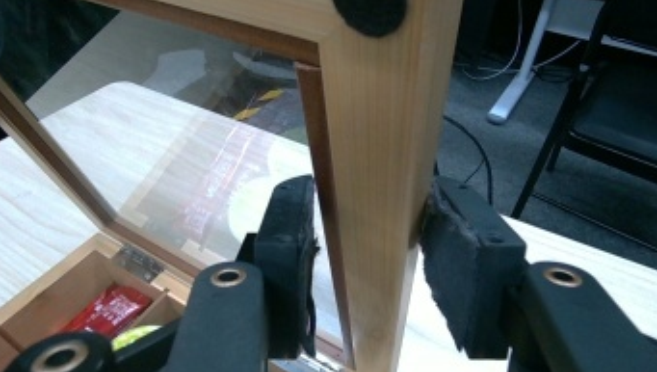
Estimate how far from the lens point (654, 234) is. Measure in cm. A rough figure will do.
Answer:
Around 124 centimetres
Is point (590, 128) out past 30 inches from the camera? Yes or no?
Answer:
Yes
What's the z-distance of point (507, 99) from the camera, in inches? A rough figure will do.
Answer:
Around 67 inches
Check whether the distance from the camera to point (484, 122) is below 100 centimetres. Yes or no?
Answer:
No
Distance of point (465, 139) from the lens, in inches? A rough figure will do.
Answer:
Around 61 inches
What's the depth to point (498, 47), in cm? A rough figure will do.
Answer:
Around 192 centimetres
